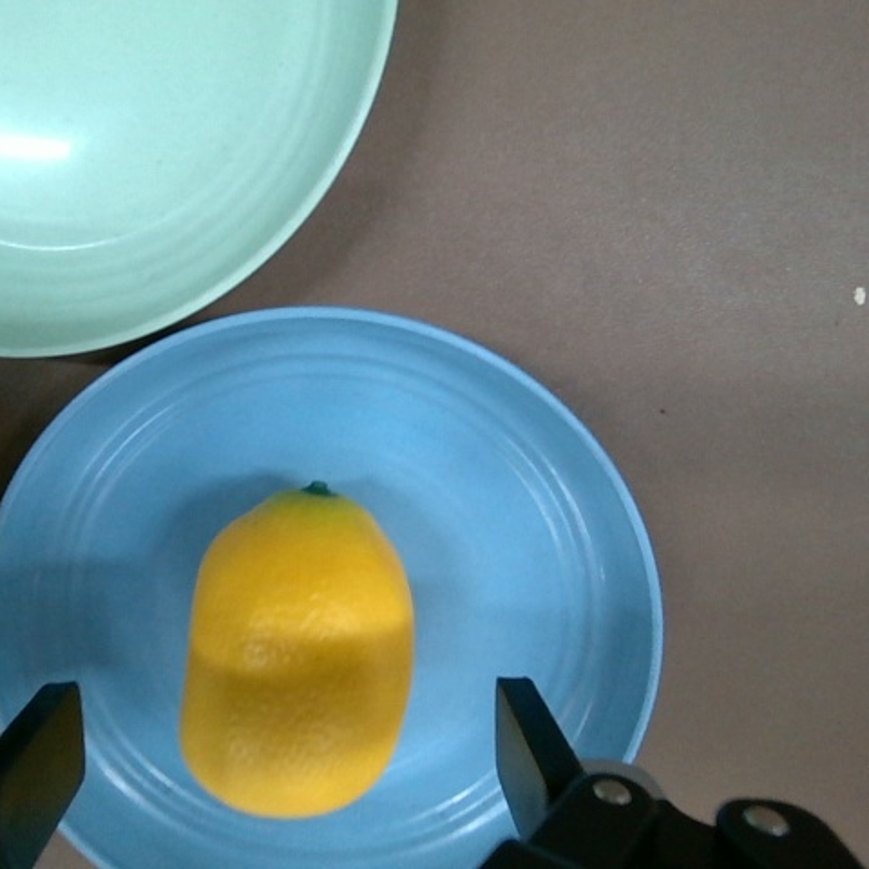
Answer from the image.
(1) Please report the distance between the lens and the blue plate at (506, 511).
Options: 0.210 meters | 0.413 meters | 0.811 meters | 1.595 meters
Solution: 0.210 meters
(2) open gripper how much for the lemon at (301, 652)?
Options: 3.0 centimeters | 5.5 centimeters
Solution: 5.5 centimeters
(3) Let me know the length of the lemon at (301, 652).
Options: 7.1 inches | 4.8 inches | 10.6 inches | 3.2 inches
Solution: 3.2 inches
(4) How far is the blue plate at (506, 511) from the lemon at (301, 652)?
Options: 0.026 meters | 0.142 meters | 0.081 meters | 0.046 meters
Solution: 0.081 meters
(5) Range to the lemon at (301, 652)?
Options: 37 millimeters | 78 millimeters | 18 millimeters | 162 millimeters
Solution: 162 millimeters
